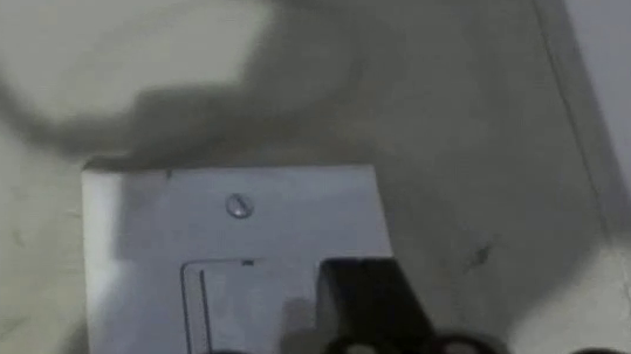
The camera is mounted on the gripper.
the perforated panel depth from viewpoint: Not visible.
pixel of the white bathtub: Not found.
small slotted metal screw pixel: <239, 206>
